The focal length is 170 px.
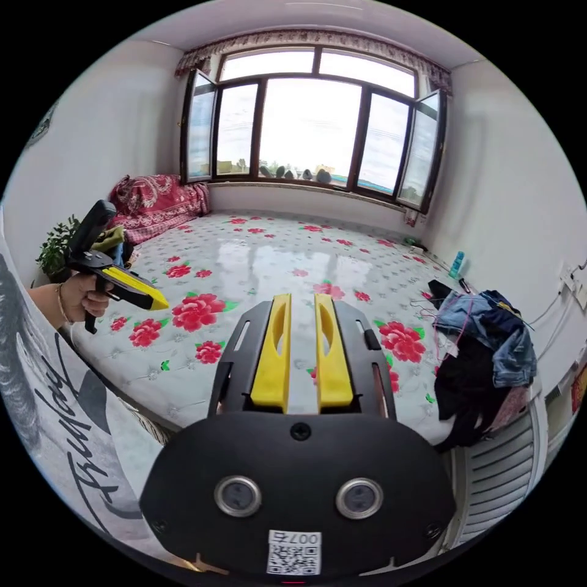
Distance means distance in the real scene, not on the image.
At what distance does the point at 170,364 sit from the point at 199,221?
161.6cm

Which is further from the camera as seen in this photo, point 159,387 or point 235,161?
point 235,161

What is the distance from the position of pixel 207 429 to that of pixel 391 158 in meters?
2.407

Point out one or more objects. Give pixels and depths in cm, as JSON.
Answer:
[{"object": "bed", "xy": [269, 263], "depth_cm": 85.3}]

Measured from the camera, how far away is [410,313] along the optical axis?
645 millimetres

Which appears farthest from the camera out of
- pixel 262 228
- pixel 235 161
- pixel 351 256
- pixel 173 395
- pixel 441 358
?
pixel 235 161

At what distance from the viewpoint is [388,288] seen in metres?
0.793

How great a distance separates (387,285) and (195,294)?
0.885 metres

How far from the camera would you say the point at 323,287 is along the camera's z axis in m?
0.719

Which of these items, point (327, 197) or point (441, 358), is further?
point (327, 197)

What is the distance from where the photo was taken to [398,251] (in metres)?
1.326

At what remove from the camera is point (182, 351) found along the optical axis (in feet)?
1.306

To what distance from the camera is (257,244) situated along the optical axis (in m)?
1.053

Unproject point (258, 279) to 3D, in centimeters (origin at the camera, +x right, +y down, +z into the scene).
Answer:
(-15.8, -9.1, 71.9)

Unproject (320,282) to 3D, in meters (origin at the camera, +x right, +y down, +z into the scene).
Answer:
(0.111, -0.079, 0.750)

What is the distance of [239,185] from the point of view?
1.591m

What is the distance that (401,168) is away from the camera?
1.385 meters

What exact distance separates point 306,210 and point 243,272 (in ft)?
4.370
